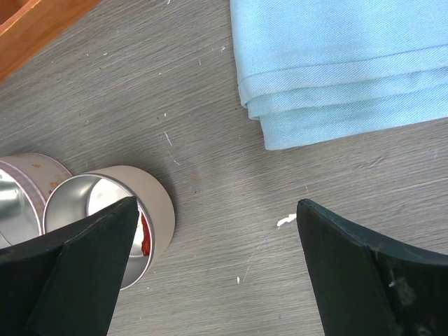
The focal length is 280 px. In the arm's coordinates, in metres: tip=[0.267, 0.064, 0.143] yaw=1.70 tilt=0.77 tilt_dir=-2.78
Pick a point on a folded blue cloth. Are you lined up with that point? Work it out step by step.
Folded blue cloth: at (336, 63)
Spot straight below the gripper: (246, 172)
Offset right in the image ~ 0.072 m
Offset up in the image ~ 0.091 m
Image right, in the arm's axes = (cos(yaw), sin(yaw)) = (cos(1.70), sin(1.70)) = (-0.129, 0.992)
Image up, in the arm's axes = (-sin(yaw), cos(yaw)) = (-0.992, -0.129)
Move = offset right * image right + offset up * image up = 0.072 * (-0.129, 0.992) + 0.091 * (-0.992, -0.129) = (-0.100, 0.060) m
Target = tip + move = (0.267, 0.064) + (-0.100, 0.060) = (0.167, 0.124) m
Length of the move = sqrt((-0.100)**2 + 0.060**2) = 0.117 m
Lined up (within 0.02 m)? 0.117 >= 0.02, so no
